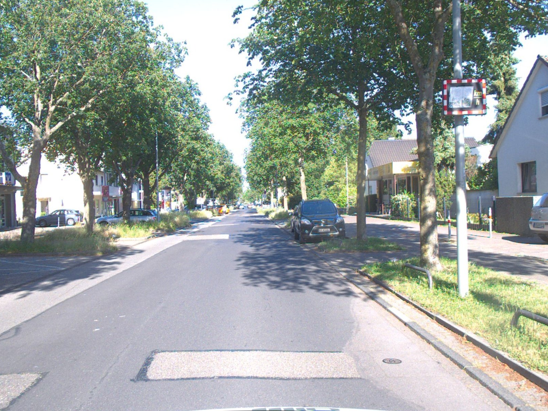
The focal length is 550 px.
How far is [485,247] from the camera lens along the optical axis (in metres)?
15.0

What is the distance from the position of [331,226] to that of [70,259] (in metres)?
9.48

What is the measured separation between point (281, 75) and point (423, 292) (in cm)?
1223

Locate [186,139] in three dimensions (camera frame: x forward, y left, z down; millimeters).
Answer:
(41739, 6642, -4752)

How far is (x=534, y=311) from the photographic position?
22.3 ft

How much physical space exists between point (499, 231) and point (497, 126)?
1147cm

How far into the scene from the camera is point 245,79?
18.2 metres

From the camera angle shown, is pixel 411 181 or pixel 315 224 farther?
pixel 411 181

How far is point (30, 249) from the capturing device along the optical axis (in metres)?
19.5

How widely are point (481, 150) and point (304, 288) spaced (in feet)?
94.1

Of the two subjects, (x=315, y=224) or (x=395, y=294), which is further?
(x=315, y=224)

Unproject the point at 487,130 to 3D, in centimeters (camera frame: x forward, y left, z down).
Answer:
(3106, -1196, -400)

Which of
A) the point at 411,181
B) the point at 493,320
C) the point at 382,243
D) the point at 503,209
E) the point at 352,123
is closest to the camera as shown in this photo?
the point at 493,320

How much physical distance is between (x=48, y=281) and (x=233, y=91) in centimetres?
892

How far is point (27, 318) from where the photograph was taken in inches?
314

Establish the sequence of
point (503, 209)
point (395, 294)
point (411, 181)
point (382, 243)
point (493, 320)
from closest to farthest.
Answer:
1. point (493, 320)
2. point (395, 294)
3. point (382, 243)
4. point (503, 209)
5. point (411, 181)

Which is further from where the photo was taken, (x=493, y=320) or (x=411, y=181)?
(x=411, y=181)

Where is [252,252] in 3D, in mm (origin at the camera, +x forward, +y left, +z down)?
(17535, 676, 1422)

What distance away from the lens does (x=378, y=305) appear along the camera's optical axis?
850 cm

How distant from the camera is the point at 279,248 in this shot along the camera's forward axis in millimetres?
19171

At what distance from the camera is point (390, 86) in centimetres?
1737

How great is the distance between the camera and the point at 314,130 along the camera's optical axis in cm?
3544

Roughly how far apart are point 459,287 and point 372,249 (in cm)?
837
